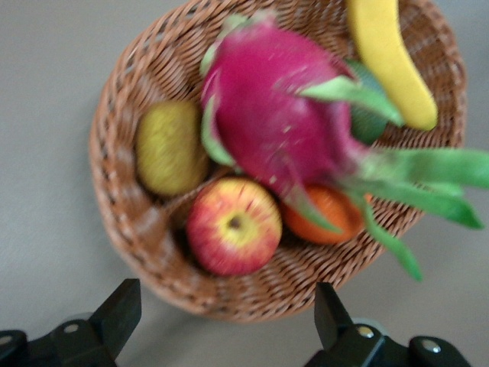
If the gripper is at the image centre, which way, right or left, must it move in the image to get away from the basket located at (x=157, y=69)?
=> right
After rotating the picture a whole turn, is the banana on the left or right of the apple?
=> right
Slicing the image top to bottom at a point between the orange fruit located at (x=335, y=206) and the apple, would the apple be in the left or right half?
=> left
